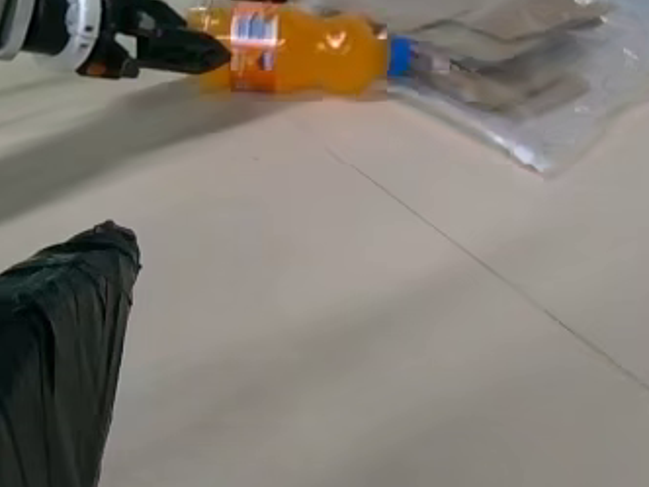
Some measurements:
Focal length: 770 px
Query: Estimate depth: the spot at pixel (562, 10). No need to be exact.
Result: About 571 mm
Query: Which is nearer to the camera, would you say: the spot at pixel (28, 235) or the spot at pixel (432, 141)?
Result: The spot at pixel (28, 235)
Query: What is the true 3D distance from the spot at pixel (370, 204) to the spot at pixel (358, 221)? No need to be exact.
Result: About 19 mm
